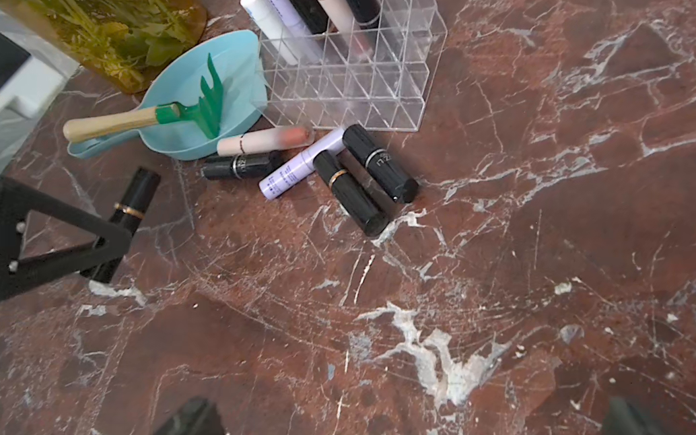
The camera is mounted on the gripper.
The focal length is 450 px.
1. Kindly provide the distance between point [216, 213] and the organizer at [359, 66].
0.170 m.
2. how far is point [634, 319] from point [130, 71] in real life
0.560 m.
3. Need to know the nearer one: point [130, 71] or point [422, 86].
Point [422, 86].
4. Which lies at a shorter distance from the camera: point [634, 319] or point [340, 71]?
Point [634, 319].
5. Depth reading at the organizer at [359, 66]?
0.362 m.
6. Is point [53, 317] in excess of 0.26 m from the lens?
Yes.
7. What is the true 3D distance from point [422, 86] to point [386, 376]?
0.198 m.
